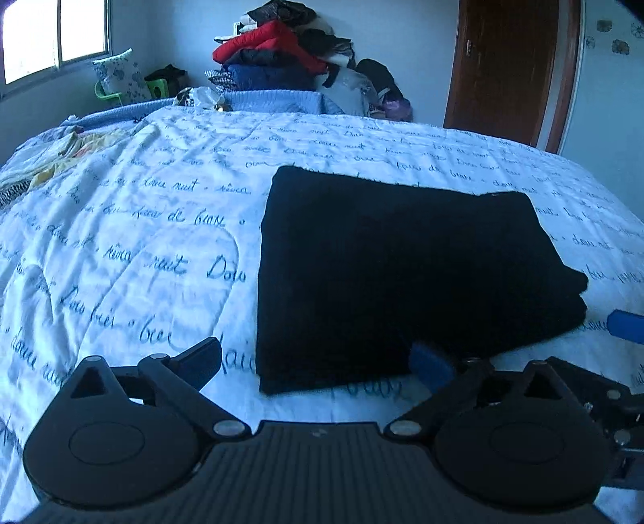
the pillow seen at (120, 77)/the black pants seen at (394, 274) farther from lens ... The pillow
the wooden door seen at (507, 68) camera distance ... 1.59 metres
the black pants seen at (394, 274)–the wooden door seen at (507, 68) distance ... 2.55 metres
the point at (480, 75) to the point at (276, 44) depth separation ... 0.38 metres
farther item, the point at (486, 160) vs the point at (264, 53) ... The point at (264, 53)
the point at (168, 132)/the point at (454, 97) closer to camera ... The point at (168, 132)
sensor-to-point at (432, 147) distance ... 0.48 metres
